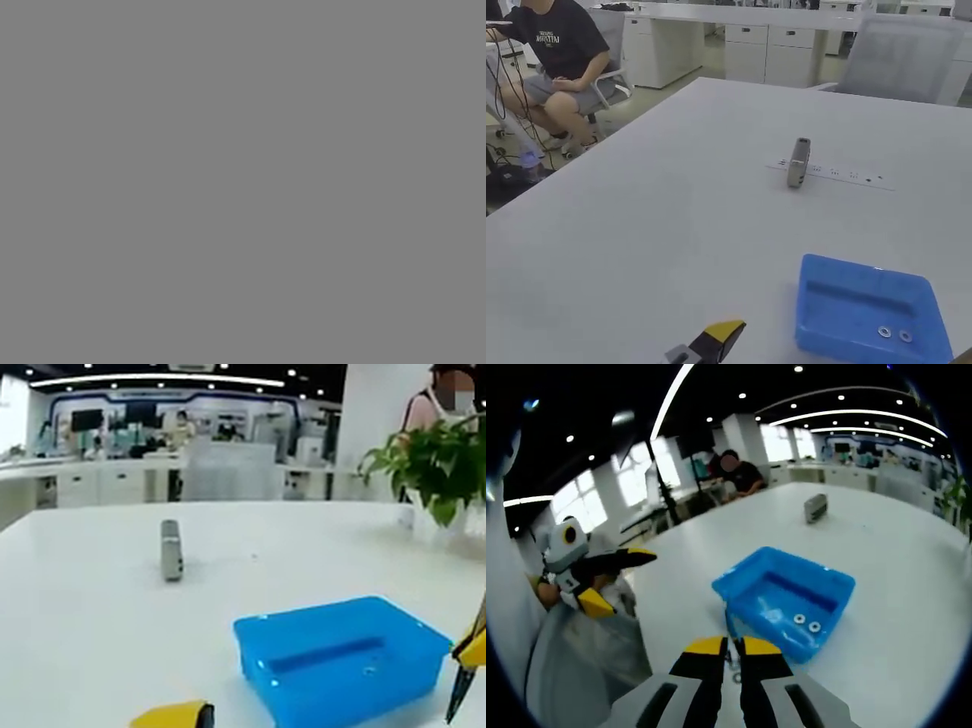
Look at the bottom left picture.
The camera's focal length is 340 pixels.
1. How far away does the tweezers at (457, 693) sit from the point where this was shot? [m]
0.19
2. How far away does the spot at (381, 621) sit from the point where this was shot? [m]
0.34
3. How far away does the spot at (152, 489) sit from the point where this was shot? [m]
2.80
